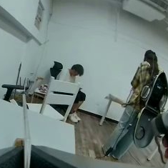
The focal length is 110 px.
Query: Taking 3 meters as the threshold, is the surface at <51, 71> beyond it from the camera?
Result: No.
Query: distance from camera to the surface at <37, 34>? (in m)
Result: 1.87
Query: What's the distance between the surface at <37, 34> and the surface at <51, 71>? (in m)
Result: 0.78
